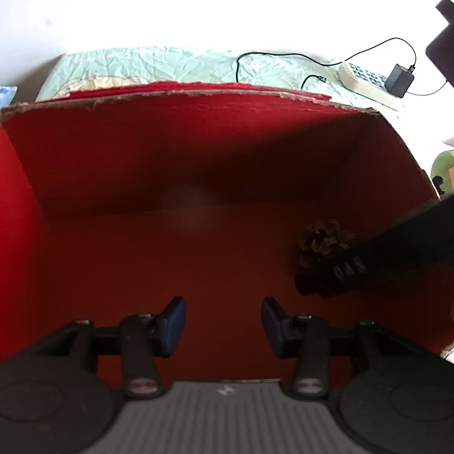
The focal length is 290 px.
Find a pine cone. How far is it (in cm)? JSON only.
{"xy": [324, 235], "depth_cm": 24.9}
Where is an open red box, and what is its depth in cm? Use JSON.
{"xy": [180, 152], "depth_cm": 20.7}
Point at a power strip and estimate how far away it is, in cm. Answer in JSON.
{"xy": [364, 79], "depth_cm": 48.5}
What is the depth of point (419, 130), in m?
0.506
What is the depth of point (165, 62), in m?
0.417
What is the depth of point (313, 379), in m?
0.062
